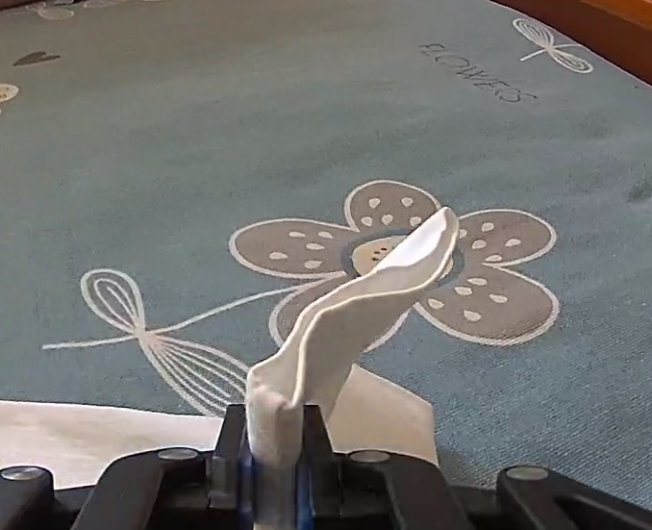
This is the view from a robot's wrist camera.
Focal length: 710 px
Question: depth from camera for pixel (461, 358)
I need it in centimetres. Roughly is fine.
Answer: Depth: 27 cm.

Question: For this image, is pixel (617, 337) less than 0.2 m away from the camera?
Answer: no

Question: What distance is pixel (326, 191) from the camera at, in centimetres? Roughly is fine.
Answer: Looks like 38 cm.

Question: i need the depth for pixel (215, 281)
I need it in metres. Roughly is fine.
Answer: That's 0.31 m.

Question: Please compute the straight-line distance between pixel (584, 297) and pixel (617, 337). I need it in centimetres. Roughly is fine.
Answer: Somewhere around 3 cm.

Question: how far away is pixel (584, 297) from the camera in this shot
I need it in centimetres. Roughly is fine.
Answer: I'd estimate 30 cm.

